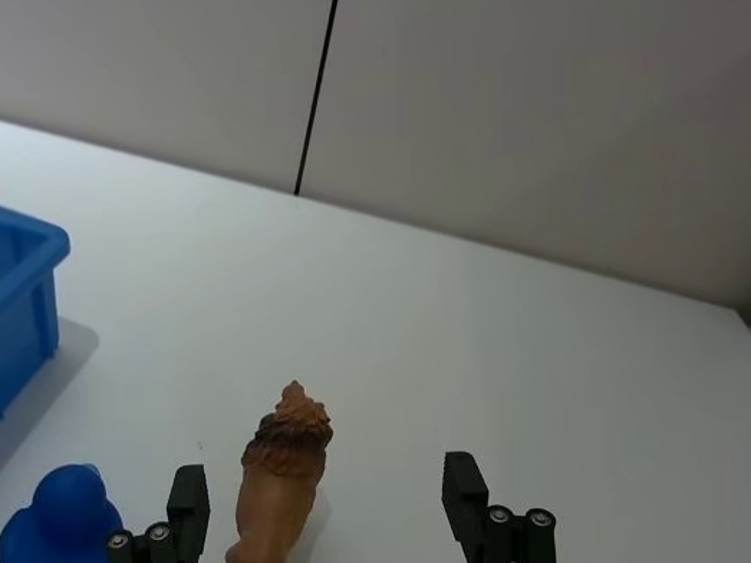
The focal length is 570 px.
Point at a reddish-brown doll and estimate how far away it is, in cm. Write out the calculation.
Pixel: (276, 491)
Edges: (241, 488), (310, 510)
Span in pixels = sqrt((310 - 241)**2 + (510 - 488)**2) = 72 px
Physical span ~ 3.0 cm
Depth = focal length * physical span / span in pixels = 570 * 3.0 / 72 = 23.8 cm
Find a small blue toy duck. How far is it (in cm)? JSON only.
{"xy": [58, 534], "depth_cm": 21.3}
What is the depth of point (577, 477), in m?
0.330
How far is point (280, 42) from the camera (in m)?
0.449
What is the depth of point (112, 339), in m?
0.344
